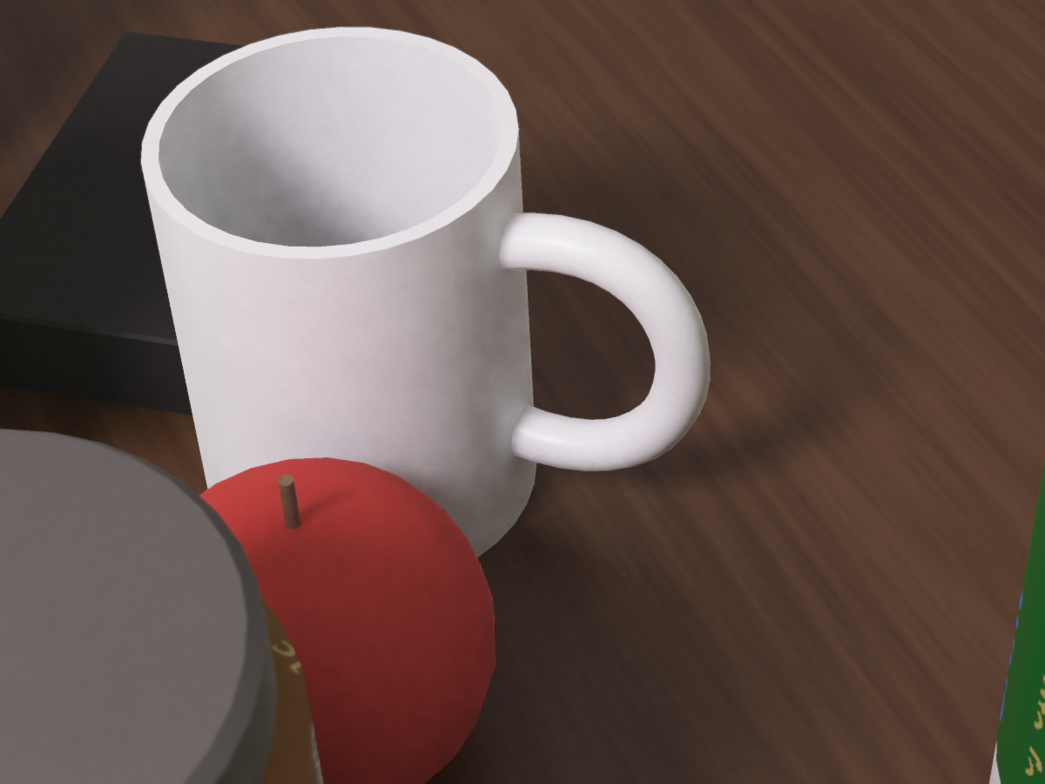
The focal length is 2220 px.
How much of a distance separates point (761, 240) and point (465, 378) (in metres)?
0.120

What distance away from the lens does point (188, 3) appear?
0.570 metres

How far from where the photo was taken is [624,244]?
1.254 ft

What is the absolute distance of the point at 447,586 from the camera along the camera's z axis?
0.360 meters

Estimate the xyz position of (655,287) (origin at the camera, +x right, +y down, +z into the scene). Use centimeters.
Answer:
(2.3, -1.8, 38.2)

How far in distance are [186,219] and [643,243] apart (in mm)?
146

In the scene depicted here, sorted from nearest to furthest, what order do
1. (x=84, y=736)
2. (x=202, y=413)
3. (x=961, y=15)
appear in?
(x=84, y=736)
(x=202, y=413)
(x=961, y=15)

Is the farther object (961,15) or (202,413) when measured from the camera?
(961,15)

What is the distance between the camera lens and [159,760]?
24.8 cm

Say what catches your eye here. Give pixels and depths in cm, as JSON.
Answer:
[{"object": "mug", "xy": [397, 307], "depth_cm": 37.6}]

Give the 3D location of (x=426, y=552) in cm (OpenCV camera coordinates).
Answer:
(-1.6, 2.6, 36.1)

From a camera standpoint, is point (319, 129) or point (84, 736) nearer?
point (84, 736)

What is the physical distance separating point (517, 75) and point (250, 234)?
0.129 meters

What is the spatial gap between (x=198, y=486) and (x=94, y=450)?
0.162m

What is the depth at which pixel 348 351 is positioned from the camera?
380 mm

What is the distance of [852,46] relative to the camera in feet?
1.783

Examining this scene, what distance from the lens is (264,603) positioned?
0.290 metres

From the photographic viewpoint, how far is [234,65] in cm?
40.7
